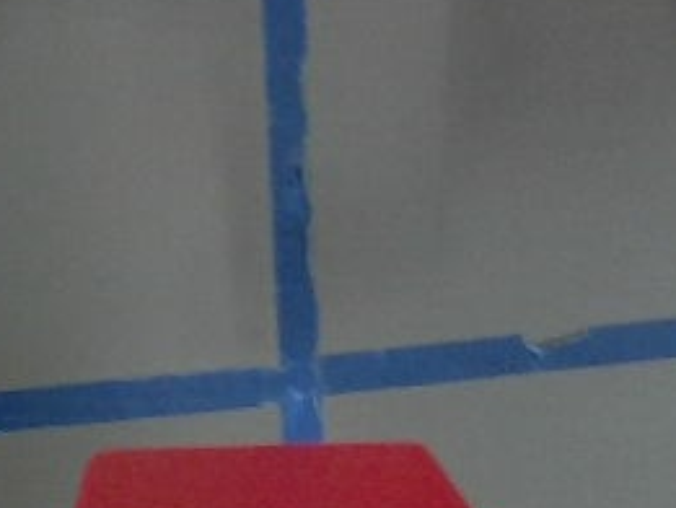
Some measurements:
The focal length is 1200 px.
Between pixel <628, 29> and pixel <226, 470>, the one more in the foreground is pixel <226, 470>.
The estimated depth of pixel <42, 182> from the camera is 26.3 cm.
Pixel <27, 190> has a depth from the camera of 26.2 cm.
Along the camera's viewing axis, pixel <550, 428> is 29.7 cm out.
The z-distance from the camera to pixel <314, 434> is 28.3 cm.
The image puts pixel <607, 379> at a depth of 29.9 cm.
